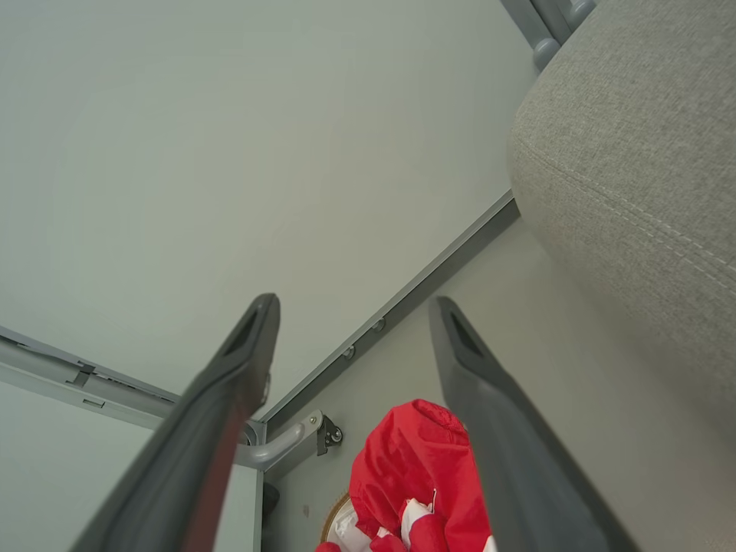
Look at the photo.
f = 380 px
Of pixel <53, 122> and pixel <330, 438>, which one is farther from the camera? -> Pixel <330, 438>
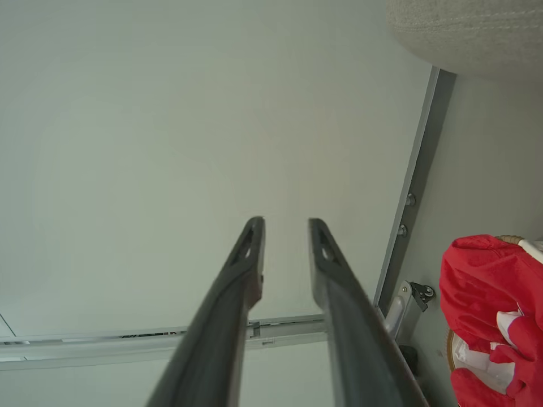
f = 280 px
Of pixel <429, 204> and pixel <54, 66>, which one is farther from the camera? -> Pixel <429, 204>
